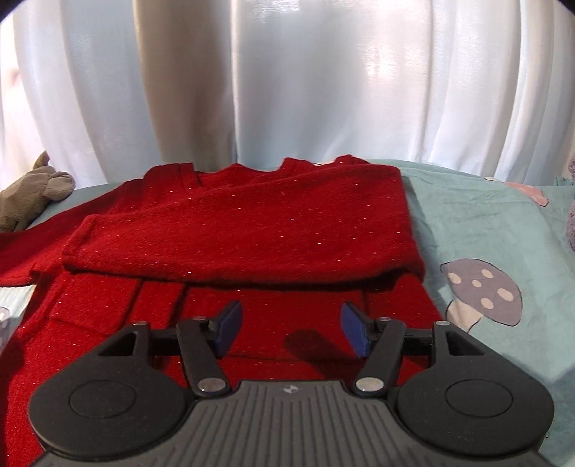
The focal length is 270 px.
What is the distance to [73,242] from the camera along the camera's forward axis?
10.08 inches

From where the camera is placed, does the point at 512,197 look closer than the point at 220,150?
Yes

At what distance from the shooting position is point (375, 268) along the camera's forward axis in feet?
0.668

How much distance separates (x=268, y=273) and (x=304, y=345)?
66 millimetres

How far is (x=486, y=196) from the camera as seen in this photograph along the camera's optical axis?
31.4 centimetres

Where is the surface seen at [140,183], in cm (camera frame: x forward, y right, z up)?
(38.0, -24.8, 10.0)

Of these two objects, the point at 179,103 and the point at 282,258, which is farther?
the point at 179,103

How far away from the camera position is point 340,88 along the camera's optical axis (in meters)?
0.376

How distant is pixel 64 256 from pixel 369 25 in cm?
52.9

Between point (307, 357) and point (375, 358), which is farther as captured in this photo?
point (307, 357)

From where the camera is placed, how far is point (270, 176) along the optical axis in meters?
0.367

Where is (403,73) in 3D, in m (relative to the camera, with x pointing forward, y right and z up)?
(0.340, 0.180, 0.276)

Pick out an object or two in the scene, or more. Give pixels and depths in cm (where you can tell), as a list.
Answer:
- purple plush [570, 222]
- teal bedsheet [477, 215]: 29.3 cm
- red knit sweater [251, 229]: 26.7 cm

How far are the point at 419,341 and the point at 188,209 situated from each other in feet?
0.914

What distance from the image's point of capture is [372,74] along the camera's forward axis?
13.87 inches

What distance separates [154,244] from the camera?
25.3 cm

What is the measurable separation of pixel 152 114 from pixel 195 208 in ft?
0.820

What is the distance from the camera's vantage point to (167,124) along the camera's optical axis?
408 millimetres
